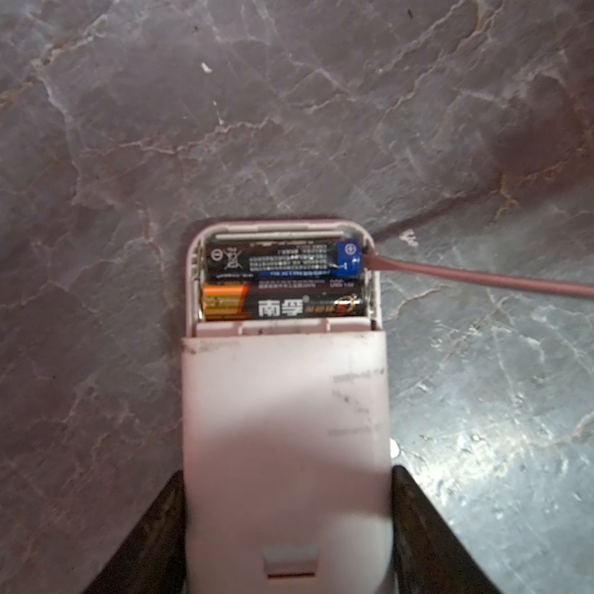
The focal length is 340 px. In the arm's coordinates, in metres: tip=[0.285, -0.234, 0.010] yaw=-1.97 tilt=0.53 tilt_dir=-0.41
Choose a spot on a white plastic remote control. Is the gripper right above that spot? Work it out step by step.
White plastic remote control: pixel (283, 414)
Spot straight below the gripper: (284, 490)
Error right in the picture ≈ 0.000 m
Error up in the picture ≈ 0.023 m
Picture right, in the arm's axes = (cos(yaw), sin(yaw)) = (cos(-1.97), sin(-1.97)) = (-0.389, -0.921)
Picture up, in the arm's axes = (-sin(yaw), cos(yaw)) = (0.921, -0.389)
Move = error right · picture right + error up · picture up = 0.000 · (-0.389, -0.921) + 0.023 · (0.921, -0.389) = (0.021, -0.009) m
Goal = tip + move = (0.285, -0.234) + (0.021, -0.009) = (0.306, -0.243) m
Distance to move = √(0.021² + (-0.009)²) = 0.023 m
Lined up (within 0.02 m)? 0.023 ≥ 0.02, so no
